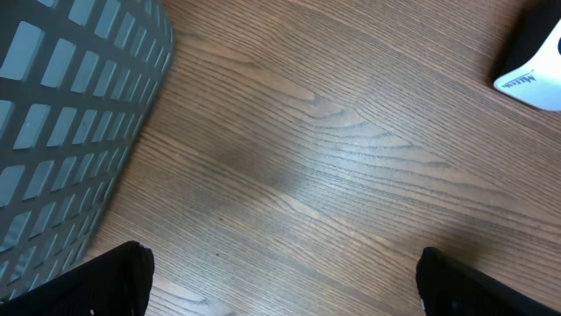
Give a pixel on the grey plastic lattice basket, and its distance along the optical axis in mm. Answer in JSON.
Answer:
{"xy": [60, 104], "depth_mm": 165}

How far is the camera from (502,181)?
0.35m

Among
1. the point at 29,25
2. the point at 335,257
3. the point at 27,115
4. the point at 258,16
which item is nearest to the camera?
the point at 29,25

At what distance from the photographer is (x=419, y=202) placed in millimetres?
349

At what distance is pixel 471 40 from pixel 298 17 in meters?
0.21

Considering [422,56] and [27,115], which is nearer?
[27,115]

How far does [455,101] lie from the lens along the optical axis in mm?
341

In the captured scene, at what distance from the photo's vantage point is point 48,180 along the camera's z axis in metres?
0.19

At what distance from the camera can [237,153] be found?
341 millimetres

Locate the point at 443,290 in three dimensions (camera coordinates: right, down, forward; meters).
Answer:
(0.046, 0.037, 0.081)

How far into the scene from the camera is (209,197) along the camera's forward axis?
1.129ft

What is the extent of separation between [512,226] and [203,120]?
404 mm

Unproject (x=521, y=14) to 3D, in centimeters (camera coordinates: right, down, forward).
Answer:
(28.4, -17.1, 33.5)

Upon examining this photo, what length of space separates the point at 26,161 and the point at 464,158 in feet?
1.35

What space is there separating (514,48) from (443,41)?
0.257 feet

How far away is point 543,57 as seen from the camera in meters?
0.27

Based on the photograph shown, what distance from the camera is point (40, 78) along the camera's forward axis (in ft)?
0.47
